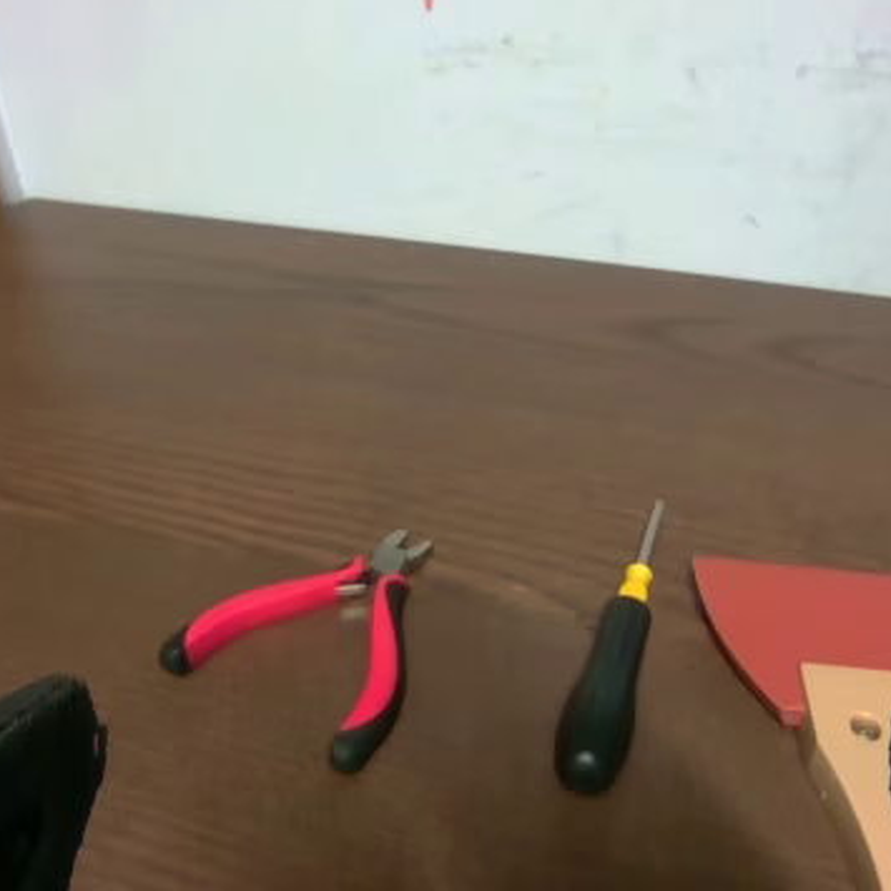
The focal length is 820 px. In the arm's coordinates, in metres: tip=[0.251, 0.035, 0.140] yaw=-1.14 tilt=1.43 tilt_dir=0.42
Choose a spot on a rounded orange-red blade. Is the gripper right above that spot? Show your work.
Rounded orange-red blade: at (791, 616)
Going straight down, the gripper lands: below the picture
Offset right in the picture ≈ 0.115 m
Offset up in the picture ≈ 0.155 m
Picture right, in the arm's axes = (cos(yaw), sin(yaw)) = (cos(-1.14), sin(-1.14)) = (0.418, -0.909)
Picture up, in the arm's axes = (-sin(yaw), cos(yaw)) = (0.909, 0.418)
Move = offset right × picture right + offset up × picture up = 0.115 × (0.418, -0.909) + 0.155 × (0.909, 0.418) = (0.189, -0.040) m
New position = tip + move = (0.251, 0.035) + (0.189, -0.040) = (0.440, -0.005) m
Distance to move = √(0.189² + (-0.040)²) = 0.193 m
Lined up (within 0.02 m)? 0.193 ≥ 0.02, so no
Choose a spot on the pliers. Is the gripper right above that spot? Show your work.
Pliers: at (279, 601)
Going straight down, the gripper lands: below the picture
Offset right in the picture ≈ -0.078 m
Offset up in the picture ≈ 0.161 m
Picture right, in the arm's axes = (cos(yaw), sin(yaw)) = (cos(-1.14), sin(-1.14)) = (0.418, -0.909)
Picture up, in the arm's axes = (-sin(yaw), cos(yaw)) = (0.909, 0.418)
Move = offset right × picture right + offset up × picture up = -0.078 × (0.418, -0.909) + 0.161 × (0.909, 0.418) = (0.114, 0.138) m
New position = tip + move = (0.251, 0.035) + (0.114, 0.138) = (0.365, 0.173) m
Distance to move = √(0.114² + 0.138²) = 0.179 m
Lined up (within 0.02 m)? 0.179 ≥ 0.02, so no
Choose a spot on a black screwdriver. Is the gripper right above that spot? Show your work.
Black screwdriver: at (598, 716)
Going straight down, the gripper lands: below the picture
Offset right in the picture ≈ 0.037 m
Offset up in the picture ≈ 0.107 m
Picture right, in the arm's axes = (cos(yaw), sin(yaw)) = (cos(-1.14), sin(-1.14)) = (0.418, -0.909)
Picture up, in the arm's axes = (-sin(yaw), cos(yaw)) = (0.909, 0.418)
Move = offset right × picture right + offset up × picture up = 0.037 × (0.418, -0.909) + 0.107 × (0.909, 0.418) = (0.113, 0.011) m
New position = tip + move = (0.251, 0.035) + (0.113, 0.011) = (0.364, 0.046) m
Distance to move = √(0.113² + 0.011²) = 0.114 m
Lined up (within 0.02 m)? 0.114 ≥ 0.02, so no
